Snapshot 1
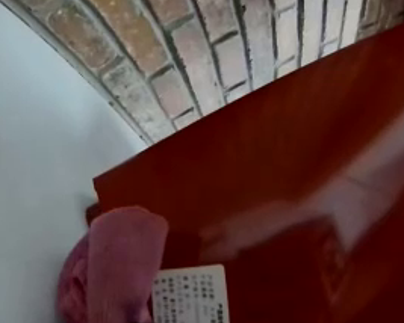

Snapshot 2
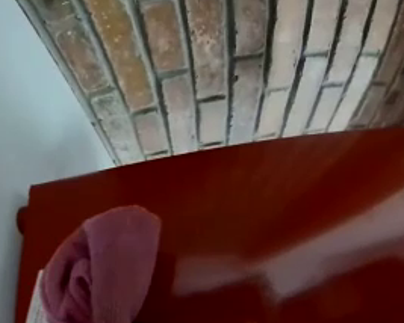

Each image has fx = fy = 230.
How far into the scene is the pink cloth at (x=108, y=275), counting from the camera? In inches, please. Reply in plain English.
The z-distance from the camera to the pink cloth at (x=108, y=275) is 3.1 inches.

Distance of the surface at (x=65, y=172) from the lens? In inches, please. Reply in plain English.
Along the camera's viewing axis, the surface at (x=65, y=172) is 9.9 inches out.

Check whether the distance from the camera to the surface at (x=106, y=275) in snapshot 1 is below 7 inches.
yes

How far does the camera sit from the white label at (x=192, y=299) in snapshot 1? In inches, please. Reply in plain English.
The image puts the white label at (x=192, y=299) in snapshot 1 at a depth of 4.1 inches.

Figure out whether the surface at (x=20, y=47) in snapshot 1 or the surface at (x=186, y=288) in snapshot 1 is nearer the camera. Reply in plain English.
The surface at (x=186, y=288) in snapshot 1 and the surface at (x=20, y=47) in snapshot 1 differ in depth, and the closer of them is the surface at (x=186, y=288) in snapshot 1.

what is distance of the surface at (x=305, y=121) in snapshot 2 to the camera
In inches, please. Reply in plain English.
By my estimate, the surface at (x=305, y=121) in snapshot 2 is 19.6 inches from the camera.

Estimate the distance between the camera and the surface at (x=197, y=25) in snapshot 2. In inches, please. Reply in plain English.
Looking through the camera, the surface at (x=197, y=25) in snapshot 2 is about 11.8 inches away.

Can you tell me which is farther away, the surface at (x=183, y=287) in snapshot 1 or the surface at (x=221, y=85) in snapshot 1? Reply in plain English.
Of the surface at (x=183, y=287) in snapshot 1 and the surface at (x=221, y=85) in snapshot 1, the more remote from the camera is the surface at (x=221, y=85) in snapshot 1.

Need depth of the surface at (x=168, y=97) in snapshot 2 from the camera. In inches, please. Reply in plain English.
The distance between the lens and the surface at (x=168, y=97) in snapshot 2 is 15.1 inches.

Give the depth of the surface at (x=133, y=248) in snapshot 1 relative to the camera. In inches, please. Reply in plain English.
The camera sees the surface at (x=133, y=248) in snapshot 1 at a depth of 3.5 inches.

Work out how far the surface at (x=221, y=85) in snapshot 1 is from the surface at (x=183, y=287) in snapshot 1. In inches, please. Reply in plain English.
The distance separating the surface at (x=221, y=85) in snapshot 1 and the surface at (x=183, y=287) in snapshot 1 is roughly 15.9 inches.

